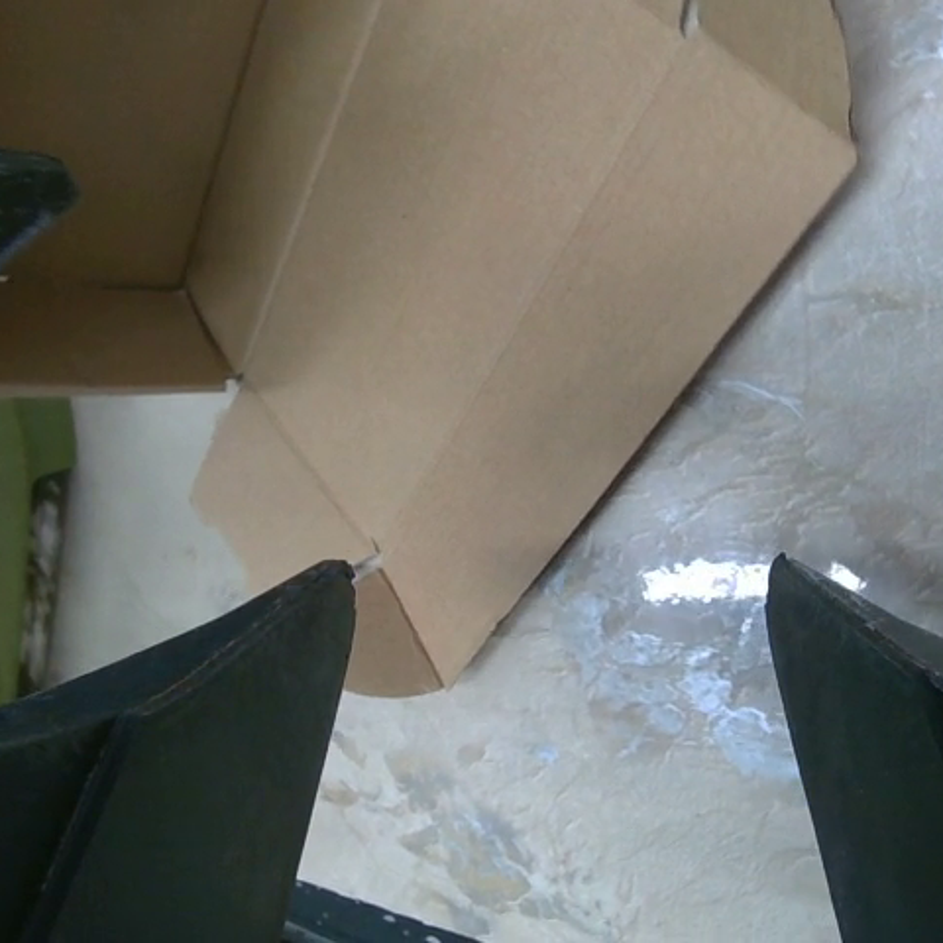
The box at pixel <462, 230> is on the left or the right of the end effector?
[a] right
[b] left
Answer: [b] left
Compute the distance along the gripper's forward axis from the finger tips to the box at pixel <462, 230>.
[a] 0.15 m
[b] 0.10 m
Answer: [b] 0.10 m
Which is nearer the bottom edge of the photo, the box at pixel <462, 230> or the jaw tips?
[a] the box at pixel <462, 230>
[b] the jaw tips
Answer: [b] the jaw tips
